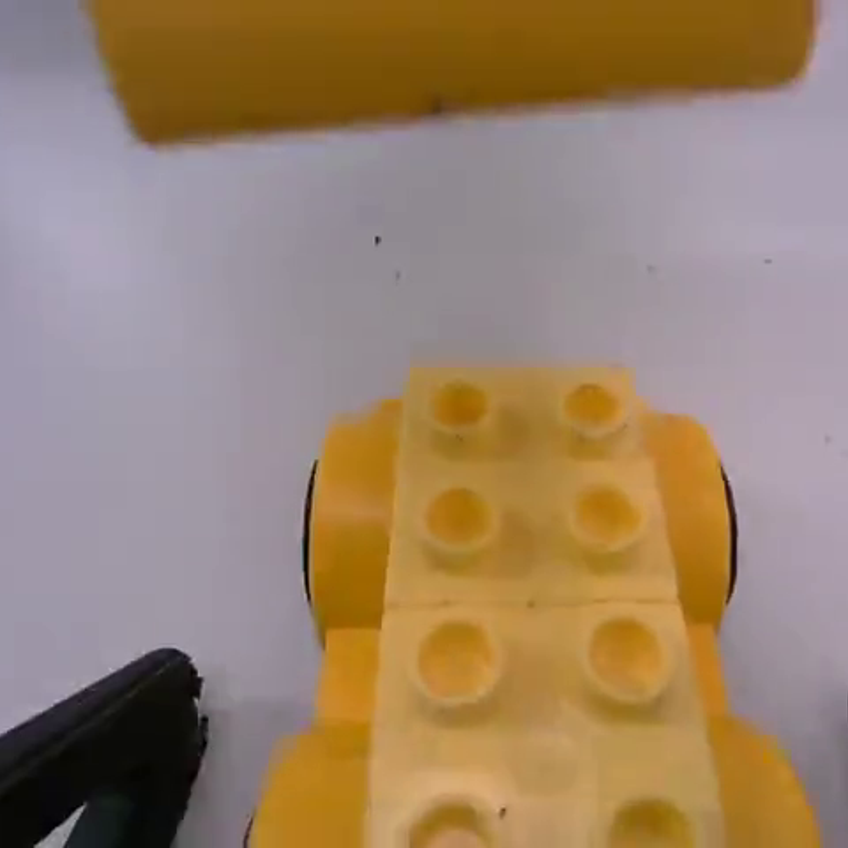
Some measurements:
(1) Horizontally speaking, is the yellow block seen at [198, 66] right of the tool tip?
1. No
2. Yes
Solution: 1
